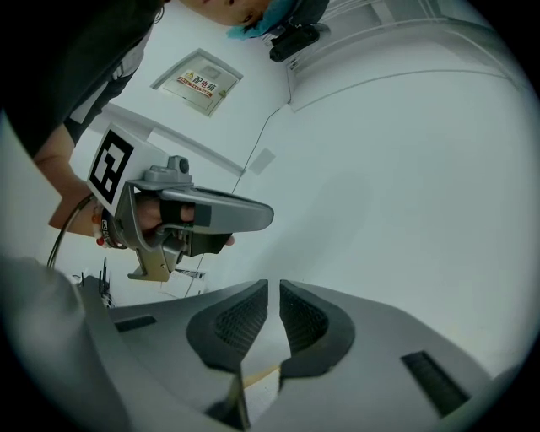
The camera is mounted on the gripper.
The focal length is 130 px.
If I drew a straight line from pixel (202, 160) to pixel (277, 146), how long would it be (m)? A rough figure will do. -> 0.53
Which would the camera see as farther away: pixel (202, 160) or pixel (277, 146)? -> pixel (277, 146)
1 m: is pixel (229, 138) farther than that from the camera? (yes/no) -> no
